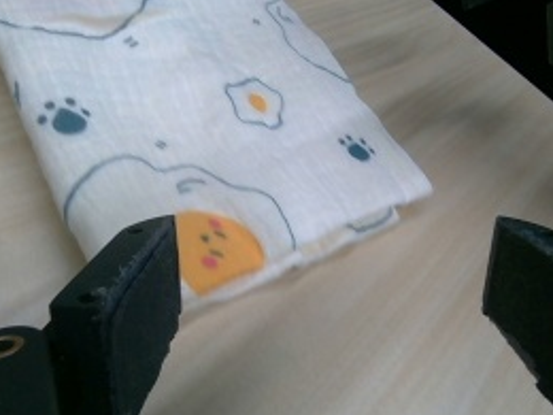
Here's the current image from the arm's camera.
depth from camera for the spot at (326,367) Depth: 6.3 inches.
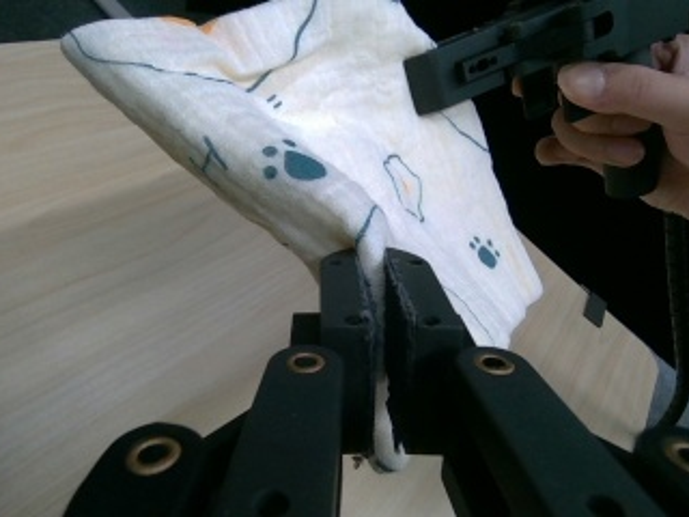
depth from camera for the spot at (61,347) Depth: 10.1 inches.
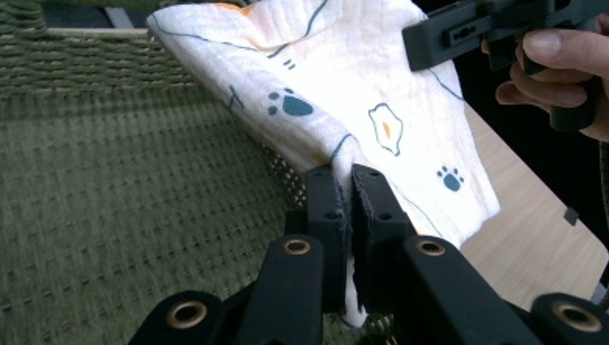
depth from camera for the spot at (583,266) Depth: 20.0 inches.
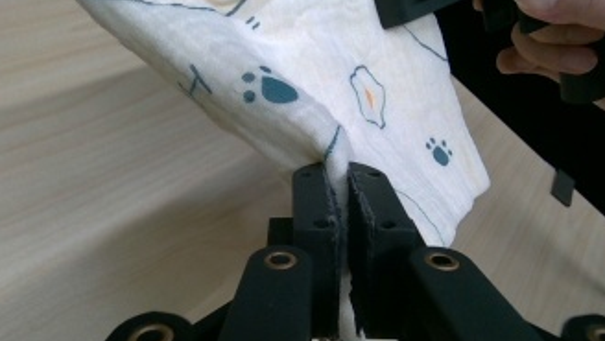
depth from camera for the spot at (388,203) Depth: 3.4 inches.
